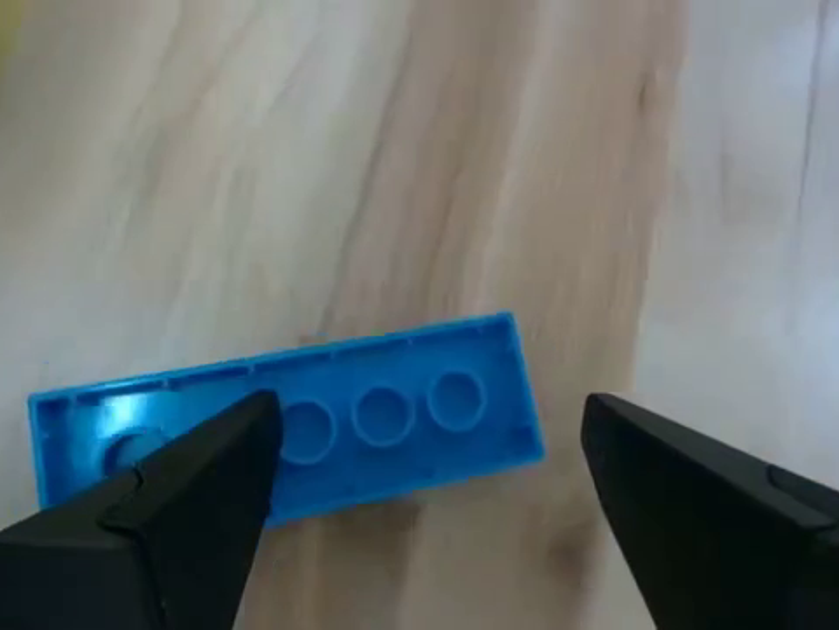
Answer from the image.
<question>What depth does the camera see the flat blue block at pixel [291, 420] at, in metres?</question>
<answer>0.102 meters</answer>
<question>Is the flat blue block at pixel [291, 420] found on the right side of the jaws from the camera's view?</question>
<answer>no</answer>
